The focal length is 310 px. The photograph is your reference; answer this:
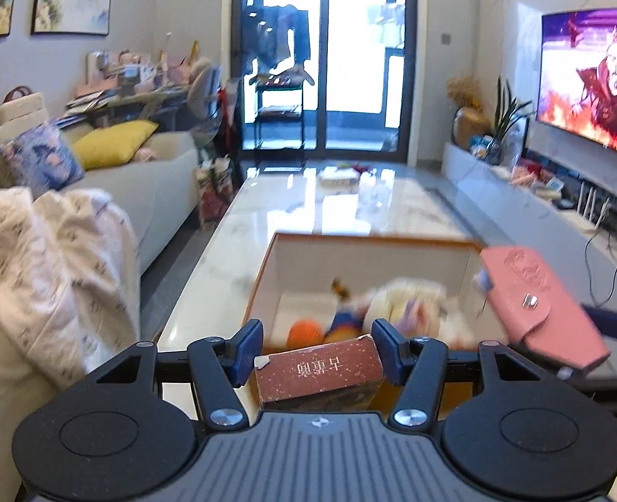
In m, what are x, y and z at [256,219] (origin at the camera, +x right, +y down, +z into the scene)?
(-0.125, -0.076, 0.743)

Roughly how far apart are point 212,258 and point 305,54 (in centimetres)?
302.8

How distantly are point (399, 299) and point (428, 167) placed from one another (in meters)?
2.79

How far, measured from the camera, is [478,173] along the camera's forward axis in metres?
1.91

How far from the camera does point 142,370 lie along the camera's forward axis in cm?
7.4

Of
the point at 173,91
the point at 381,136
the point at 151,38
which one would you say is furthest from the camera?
the point at 381,136

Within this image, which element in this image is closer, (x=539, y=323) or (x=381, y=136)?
(x=539, y=323)

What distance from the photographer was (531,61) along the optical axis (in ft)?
4.50

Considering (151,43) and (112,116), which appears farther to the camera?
(151,43)

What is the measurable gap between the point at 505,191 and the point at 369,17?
208.3 cm

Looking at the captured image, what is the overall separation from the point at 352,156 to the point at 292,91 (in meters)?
0.84

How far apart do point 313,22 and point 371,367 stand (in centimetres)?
328.1

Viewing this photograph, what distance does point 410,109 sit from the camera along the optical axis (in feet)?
8.58

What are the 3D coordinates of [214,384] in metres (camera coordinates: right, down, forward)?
(-0.024, 0.034, 0.073)

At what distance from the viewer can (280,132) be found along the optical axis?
2781 mm

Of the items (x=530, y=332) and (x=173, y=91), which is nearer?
(x=530, y=332)

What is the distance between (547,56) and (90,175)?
240.6cm

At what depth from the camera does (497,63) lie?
1789mm

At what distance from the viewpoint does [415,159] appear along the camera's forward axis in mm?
2752

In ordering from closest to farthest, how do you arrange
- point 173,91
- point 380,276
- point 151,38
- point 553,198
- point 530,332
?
point 530,332 < point 380,276 < point 553,198 < point 173,91 < point 151,38

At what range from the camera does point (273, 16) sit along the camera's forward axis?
8.066 ft

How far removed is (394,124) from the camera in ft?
9.35

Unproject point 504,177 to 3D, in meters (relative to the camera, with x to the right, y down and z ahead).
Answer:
(1.137, -0.428, 1.536)
